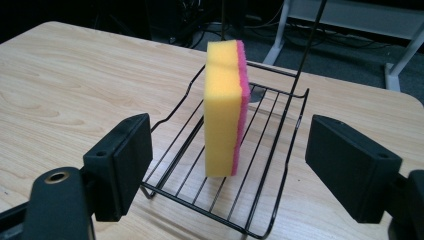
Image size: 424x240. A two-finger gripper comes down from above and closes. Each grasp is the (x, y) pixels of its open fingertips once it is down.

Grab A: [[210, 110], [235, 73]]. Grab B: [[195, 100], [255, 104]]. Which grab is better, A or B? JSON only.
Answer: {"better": "B", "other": "too_narrow"}

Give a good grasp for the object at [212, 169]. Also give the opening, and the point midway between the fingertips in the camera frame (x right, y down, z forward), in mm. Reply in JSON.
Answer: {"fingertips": [[192, 95], [256, 95]], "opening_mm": 52, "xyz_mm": [11, -20, 180]}

